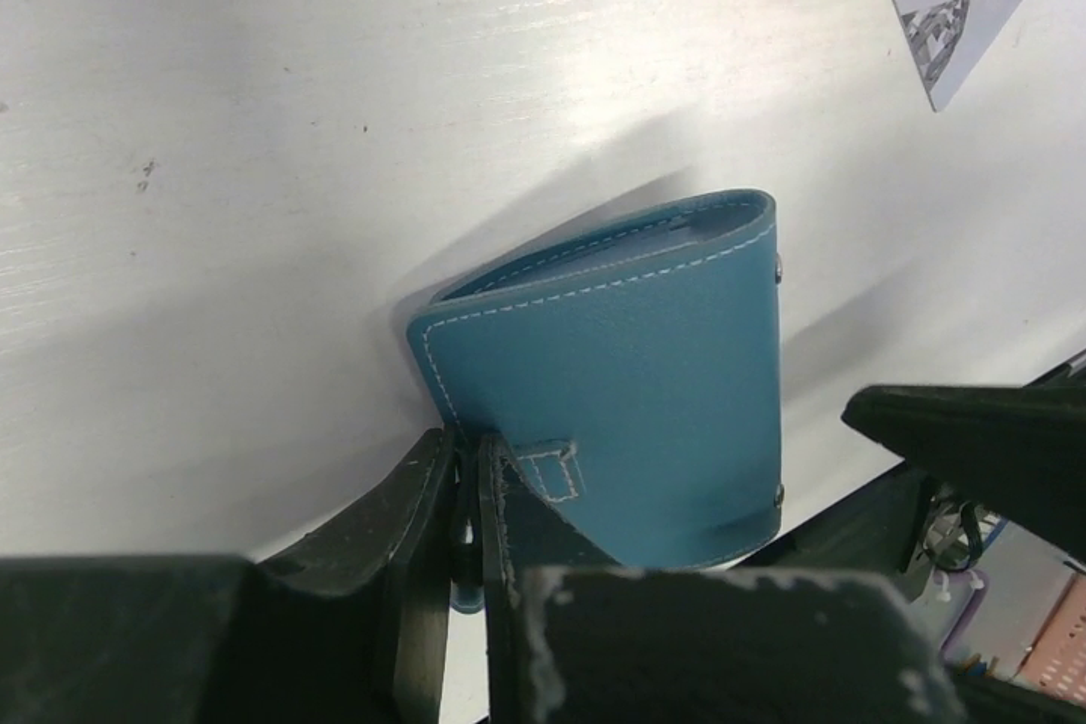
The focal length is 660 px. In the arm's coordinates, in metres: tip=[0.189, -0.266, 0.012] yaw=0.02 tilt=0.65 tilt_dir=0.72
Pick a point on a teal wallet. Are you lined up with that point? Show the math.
Teal wallet: at (596, 350)
Spot straight below the gripper: (454, 424)
Gap right in the picture ≈ 0.021 m
Gap up in the picture ≈ 0.026 m
Picture right, in the arm's axes = (cos(yaw), sin(yaw)) = (cos(0.02), sin(0.02)) = (1.000, 0.020)
Picture up, in the arm's axes = (-sin(yaw), cos(yaw)) = (-0.020, 1.000)
Move = gap right × picture right + gap up × picture up = 0.021 × (1.000, 0.020) + 0.026 × (-0.020, 1.000) = (0.020, 0.026) m
Target = tip + move = (0.189, -0.266) + (0.020, 0.026) = (0.209, -0.240) m
Distance to move = √(0.020² + 0.026²) = 0.033 m
Lined up (within 0.02 m)? 0.033 ≥ 0.02, so no
